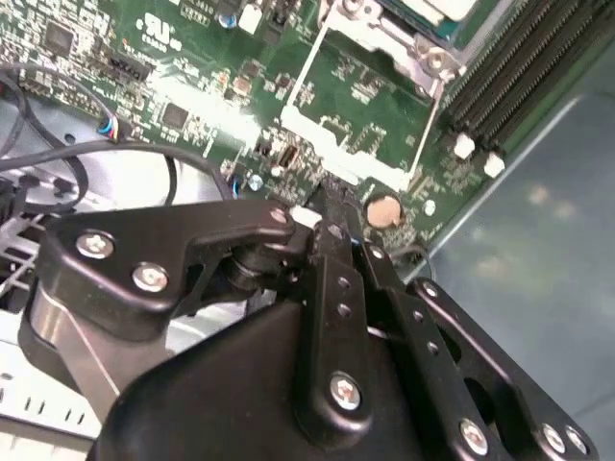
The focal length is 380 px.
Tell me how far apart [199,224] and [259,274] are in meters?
0.026

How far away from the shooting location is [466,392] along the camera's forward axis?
0.076 metres

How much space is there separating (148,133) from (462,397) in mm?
185

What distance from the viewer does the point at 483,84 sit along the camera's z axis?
7.23 inches

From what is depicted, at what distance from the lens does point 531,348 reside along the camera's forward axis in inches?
7.65

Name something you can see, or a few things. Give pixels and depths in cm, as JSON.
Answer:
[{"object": "cpu cover", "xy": [322, 144], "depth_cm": 19.8}]

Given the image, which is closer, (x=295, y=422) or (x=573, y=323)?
(x=295, y=422)

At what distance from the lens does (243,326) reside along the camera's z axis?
2.95 inches

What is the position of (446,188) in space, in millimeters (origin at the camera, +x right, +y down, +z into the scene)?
(80, -23, 216)

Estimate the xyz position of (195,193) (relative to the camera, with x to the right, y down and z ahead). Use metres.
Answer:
(-0.066, -0.021, 0.230)

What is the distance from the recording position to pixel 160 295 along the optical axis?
2.65 inches

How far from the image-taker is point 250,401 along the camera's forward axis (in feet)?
0.197

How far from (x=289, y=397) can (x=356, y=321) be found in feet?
0.078

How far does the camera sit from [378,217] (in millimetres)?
218

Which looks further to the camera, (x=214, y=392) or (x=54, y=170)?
(x=54, y=170)

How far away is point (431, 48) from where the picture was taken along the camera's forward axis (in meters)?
0.170

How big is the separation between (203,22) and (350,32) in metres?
0.065

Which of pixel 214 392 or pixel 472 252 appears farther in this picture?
pixel 472 252
